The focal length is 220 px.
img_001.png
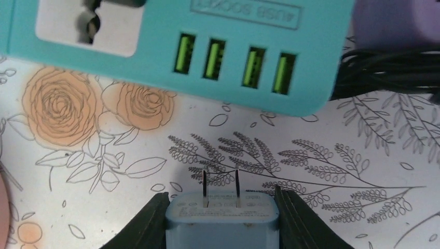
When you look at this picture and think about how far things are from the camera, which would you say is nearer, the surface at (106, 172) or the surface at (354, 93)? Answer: The surface at (354, 93)
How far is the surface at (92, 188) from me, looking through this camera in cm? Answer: 11 centimetres
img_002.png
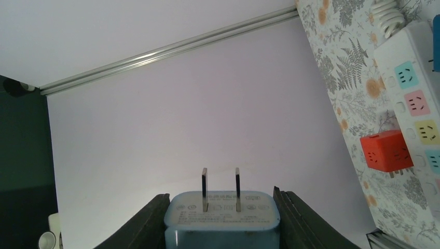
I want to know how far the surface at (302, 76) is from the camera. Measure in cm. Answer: 72 centimetres
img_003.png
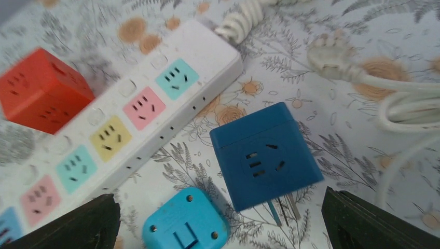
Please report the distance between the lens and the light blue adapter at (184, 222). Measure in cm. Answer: 18 centimetres
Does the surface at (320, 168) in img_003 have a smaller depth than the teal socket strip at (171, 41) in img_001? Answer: No
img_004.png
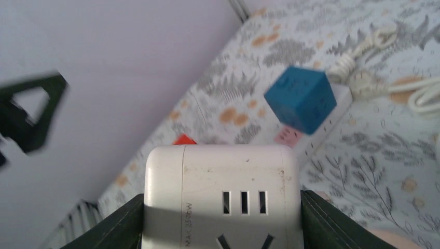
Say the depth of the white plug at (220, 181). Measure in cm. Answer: 8 centimetres
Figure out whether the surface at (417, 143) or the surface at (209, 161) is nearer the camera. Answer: The surface at (209, 161)
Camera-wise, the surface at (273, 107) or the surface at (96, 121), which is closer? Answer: The surface at (273, 107)
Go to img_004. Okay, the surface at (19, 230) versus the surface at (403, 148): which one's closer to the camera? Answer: The surface at (403, 148)
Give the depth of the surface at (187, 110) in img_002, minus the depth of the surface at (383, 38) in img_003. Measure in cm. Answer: 53 centimetres
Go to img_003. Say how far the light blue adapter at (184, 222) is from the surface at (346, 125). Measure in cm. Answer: 16 centimetres
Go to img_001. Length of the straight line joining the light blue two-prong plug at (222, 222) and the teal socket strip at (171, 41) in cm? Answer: 6 centimetres
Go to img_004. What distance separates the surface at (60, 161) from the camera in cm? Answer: 53 centimetres
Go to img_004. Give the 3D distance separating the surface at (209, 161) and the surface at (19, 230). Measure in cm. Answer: 67 centimetres
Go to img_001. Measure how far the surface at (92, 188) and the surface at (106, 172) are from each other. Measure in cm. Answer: 1 centimetre
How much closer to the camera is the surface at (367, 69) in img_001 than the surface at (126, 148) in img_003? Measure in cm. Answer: 13 centimetres
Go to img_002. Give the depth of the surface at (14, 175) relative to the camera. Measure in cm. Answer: 109 centimetres
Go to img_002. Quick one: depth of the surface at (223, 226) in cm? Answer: 7 centimetres
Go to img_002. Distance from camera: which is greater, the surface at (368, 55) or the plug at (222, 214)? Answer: The surface at (368, 55)
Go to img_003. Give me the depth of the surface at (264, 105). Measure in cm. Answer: 22 centimetres
